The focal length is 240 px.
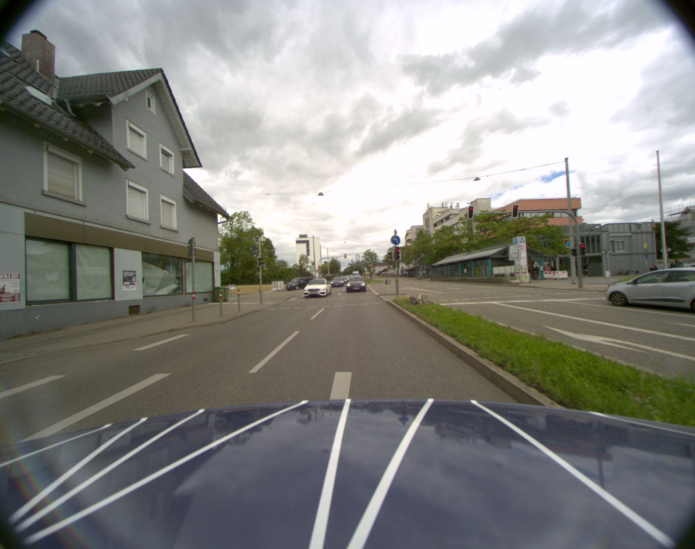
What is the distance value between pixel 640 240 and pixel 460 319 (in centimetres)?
5514

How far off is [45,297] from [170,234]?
592 centimetres

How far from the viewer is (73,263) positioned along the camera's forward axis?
335 inches

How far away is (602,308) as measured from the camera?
1005 cm

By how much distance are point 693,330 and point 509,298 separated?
8040 mm

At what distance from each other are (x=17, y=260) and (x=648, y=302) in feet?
66.9

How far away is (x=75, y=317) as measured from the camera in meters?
8.40

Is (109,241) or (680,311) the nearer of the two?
(680,311)

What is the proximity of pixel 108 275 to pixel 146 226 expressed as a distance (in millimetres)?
2914

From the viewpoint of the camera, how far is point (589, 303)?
11389mm

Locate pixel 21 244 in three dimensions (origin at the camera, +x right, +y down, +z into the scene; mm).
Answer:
(-9545, -966, 7112)

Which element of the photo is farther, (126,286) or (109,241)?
(126,286)

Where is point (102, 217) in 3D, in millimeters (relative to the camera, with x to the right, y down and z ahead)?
(-9571, -2313, 9490)

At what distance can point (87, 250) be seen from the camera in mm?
9080

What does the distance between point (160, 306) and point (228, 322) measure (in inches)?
208

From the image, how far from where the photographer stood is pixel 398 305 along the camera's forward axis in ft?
35.7

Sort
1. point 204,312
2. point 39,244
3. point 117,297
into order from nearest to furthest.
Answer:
point 39,244 < point 117,297 < point 204,312

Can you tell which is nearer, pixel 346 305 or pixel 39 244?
pixel 39 244

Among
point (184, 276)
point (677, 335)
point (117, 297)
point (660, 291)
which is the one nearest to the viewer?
point (677, 335)

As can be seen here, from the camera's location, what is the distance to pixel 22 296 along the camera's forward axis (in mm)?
7116

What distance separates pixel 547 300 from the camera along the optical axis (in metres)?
13.2

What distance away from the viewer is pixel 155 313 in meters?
11.7

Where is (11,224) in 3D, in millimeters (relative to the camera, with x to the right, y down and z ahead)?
(-9622, -1503, 6950)
